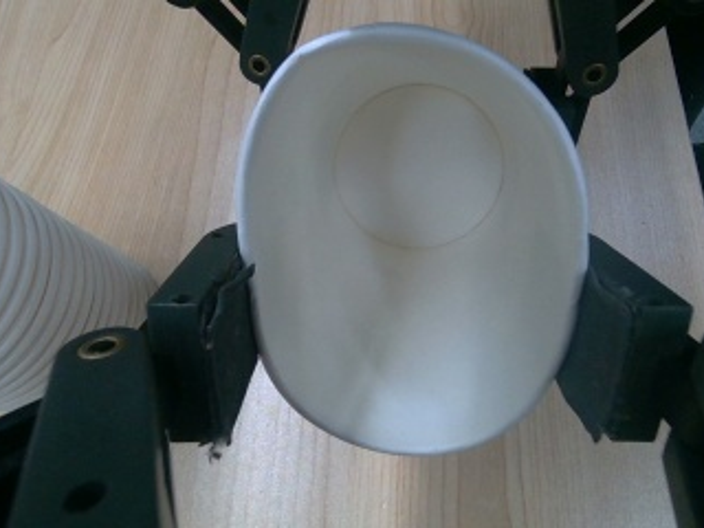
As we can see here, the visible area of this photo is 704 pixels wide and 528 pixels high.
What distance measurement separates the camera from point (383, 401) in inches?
3.80

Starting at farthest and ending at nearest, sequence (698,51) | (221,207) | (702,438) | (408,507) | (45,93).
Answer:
(698,51) > (45,93) > (221,207) > (408,507) > (702,438)

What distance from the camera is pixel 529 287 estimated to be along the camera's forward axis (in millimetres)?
93

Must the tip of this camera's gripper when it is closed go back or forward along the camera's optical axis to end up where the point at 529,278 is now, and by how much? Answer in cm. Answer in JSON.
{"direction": "back", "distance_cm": 1.7}

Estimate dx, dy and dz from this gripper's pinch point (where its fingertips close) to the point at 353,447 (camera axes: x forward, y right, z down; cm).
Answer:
(7.2, -1.3, 6.8)

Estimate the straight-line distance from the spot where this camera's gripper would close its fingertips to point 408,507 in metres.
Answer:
0.11

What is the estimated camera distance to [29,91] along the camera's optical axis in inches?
10.61

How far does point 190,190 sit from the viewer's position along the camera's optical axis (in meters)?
0.23

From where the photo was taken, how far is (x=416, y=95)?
100 mm

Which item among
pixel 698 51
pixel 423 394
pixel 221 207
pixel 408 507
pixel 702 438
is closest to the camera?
pixel 702 438

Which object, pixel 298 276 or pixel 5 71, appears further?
pixel 5 71

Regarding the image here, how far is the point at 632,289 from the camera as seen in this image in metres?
0.07

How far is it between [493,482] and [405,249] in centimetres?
10.6

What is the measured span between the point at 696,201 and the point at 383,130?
0.17 m

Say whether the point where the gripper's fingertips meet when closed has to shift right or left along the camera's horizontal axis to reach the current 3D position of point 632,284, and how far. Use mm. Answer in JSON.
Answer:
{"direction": "right", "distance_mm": 31}

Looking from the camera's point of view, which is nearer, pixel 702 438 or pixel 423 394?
pixel 702 438

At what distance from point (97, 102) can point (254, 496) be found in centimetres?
21.6

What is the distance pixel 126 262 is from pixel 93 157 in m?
0.08

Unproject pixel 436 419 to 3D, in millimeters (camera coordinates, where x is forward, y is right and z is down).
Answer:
(94, 17, 31)

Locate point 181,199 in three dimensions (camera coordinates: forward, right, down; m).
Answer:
(0.232, -0.082, -0.031)

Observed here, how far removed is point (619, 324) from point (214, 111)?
0.23 metres

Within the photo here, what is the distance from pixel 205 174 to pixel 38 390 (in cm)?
11.8

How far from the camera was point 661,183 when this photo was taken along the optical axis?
0.20m

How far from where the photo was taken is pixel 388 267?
11.7cm

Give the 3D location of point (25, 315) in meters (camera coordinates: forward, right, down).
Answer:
(0.141, -0.095, 0.015)

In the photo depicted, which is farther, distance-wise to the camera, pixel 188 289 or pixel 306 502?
pixel 306 502

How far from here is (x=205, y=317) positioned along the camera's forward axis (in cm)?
7.4
